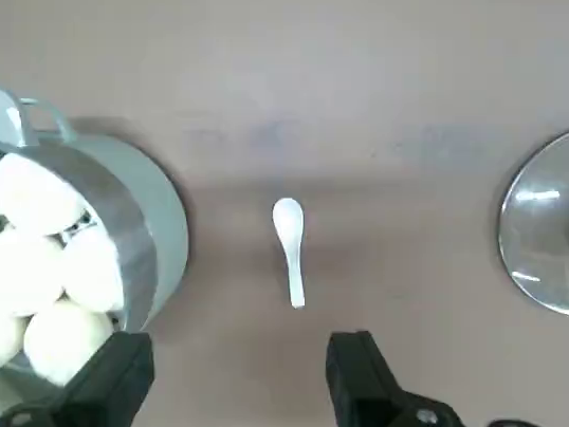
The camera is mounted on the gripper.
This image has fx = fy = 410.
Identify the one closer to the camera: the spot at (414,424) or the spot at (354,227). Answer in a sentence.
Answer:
Between the spot at (414,424) and the spot at (354,227), the one that comes first in depth is the spot at (414,424).
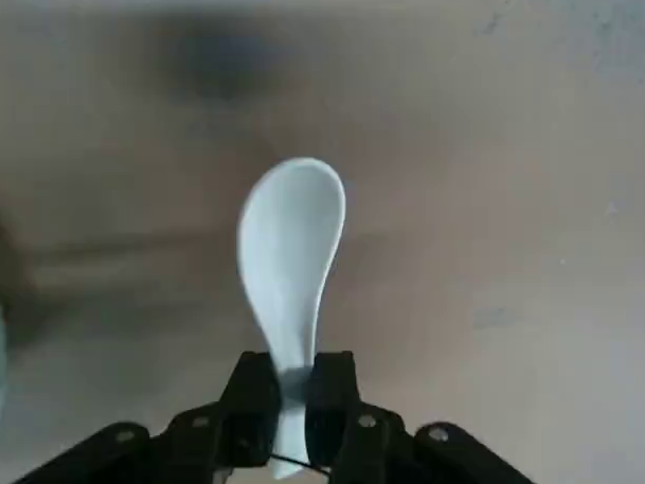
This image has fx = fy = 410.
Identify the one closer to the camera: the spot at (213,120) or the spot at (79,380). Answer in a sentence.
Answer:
Between the spot at (213,120) and the spot at (79,380), the one that comes first in depth is the spot at (213,120).
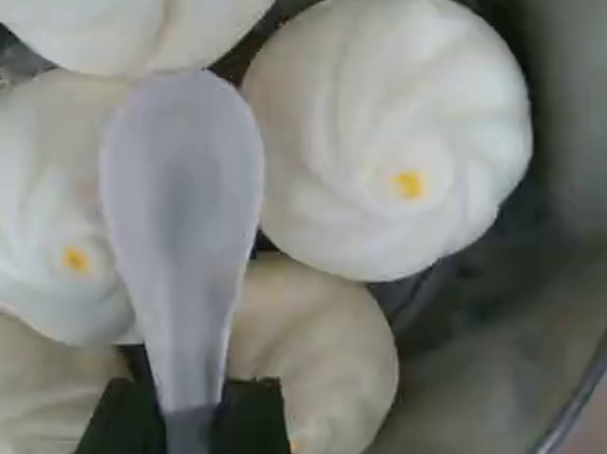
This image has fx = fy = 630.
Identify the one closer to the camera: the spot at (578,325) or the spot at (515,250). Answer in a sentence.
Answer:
Between the spot at (578,325) and the spot at (515,250), the one that comes first in depth is the spot at (578,325).
